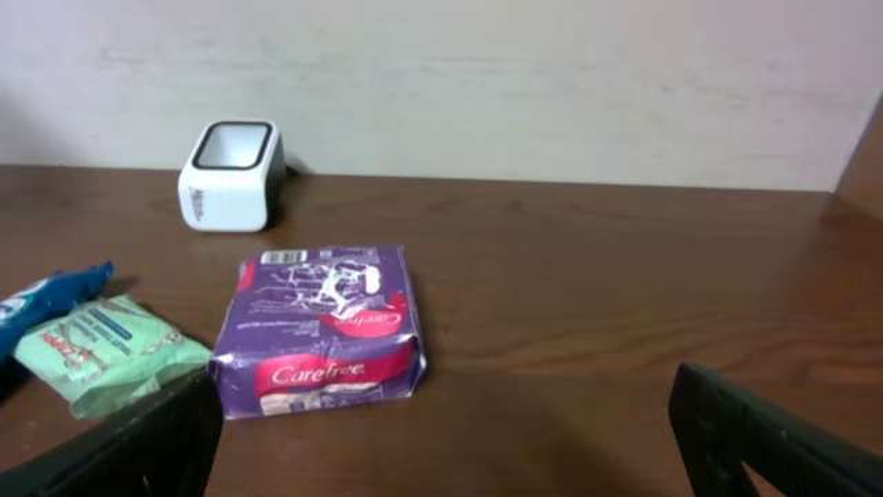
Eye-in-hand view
### Left or right: which lateral move takes the gripper away from the blue Oreo pack?
right

### Relative to the blue Oreo pack located at [62, 290], where is the pale green packet located at [105, 352] along the camera's left/right, up/down and forward/back axes? I need it in cm. A rough figure will do.
right by 7 cm, down by 3 cm, back by 5 cm

